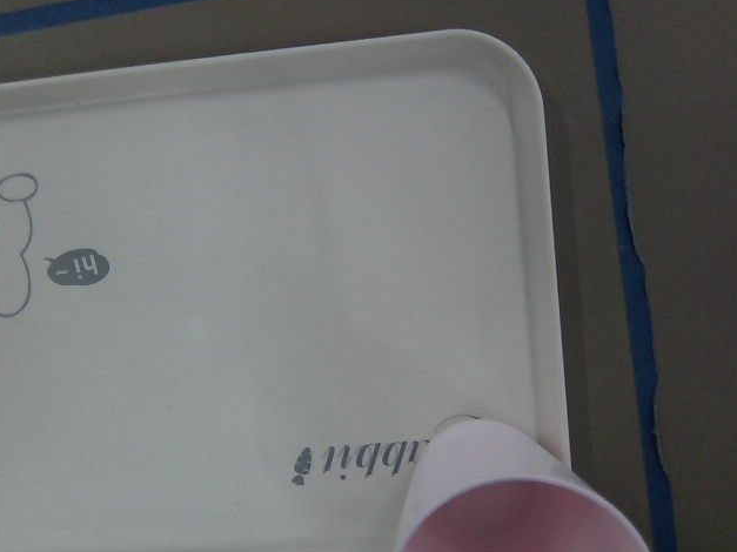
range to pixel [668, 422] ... 0.231 m
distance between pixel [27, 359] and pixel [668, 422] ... 0.282 m
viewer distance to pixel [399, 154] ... 0.231 m
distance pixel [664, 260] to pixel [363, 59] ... 0.151 m
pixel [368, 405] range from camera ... 0.237 m
